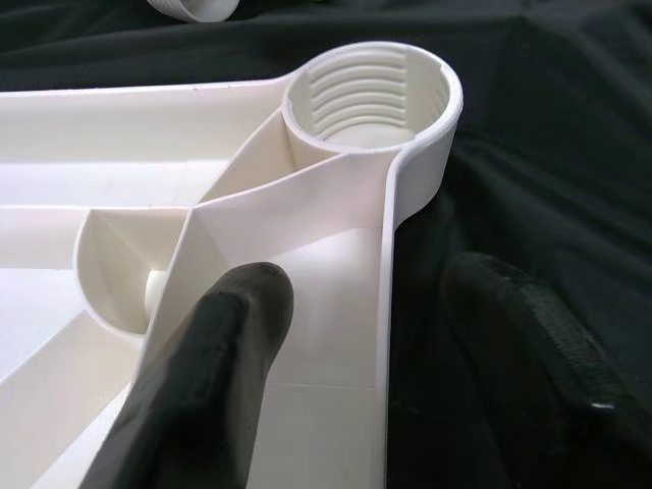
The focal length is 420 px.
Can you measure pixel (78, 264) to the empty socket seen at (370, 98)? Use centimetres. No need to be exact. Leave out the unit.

12

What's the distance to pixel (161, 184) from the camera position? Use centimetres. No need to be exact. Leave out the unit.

18

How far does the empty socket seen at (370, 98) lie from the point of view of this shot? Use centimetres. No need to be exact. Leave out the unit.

16

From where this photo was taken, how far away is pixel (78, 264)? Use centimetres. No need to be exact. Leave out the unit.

13

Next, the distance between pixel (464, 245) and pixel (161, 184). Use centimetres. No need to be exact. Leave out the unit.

13

